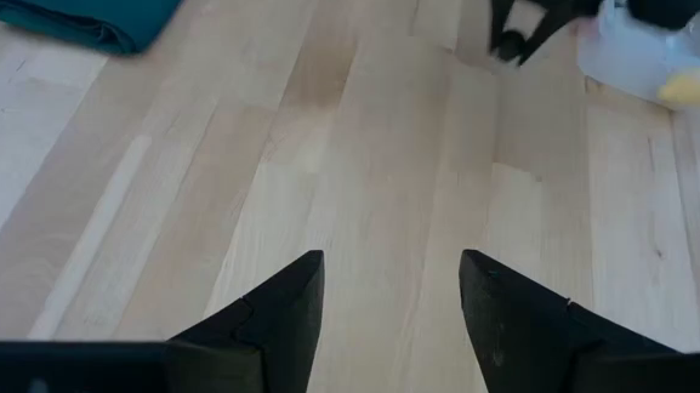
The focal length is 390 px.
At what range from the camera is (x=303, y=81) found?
341 millimetres

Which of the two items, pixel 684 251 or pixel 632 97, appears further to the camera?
pixel 632 97

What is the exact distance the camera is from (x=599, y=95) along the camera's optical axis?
39.1cm

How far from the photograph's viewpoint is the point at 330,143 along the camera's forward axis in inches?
12.62

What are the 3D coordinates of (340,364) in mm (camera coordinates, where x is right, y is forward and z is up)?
(-6, 255, -110)

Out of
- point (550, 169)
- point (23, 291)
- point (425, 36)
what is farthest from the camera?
point (425, 36)

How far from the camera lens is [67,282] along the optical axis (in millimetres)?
249

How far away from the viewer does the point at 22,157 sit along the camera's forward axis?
0.276m

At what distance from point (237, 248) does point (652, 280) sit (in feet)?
1.094

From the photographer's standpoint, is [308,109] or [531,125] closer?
[308,109]

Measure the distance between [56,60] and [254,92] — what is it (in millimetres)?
152

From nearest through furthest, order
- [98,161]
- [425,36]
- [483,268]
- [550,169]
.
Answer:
[483,268], [98,161], [550,169], [425,36]

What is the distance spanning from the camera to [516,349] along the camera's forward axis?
73mm

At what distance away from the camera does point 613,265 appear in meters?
0.316

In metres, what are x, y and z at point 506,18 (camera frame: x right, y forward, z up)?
(0.124, 0.307, 0.140)

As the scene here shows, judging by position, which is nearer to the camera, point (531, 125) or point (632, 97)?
point (531, 125)

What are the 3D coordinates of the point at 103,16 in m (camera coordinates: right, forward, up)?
(-0.192, 0.308, 0.140)

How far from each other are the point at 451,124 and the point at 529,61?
0.126 meters

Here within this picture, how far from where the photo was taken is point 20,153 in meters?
0.277

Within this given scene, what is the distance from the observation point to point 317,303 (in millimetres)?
94

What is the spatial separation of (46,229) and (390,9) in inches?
13.56

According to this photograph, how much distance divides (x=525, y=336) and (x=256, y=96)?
0.299m

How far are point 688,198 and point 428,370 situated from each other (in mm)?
302
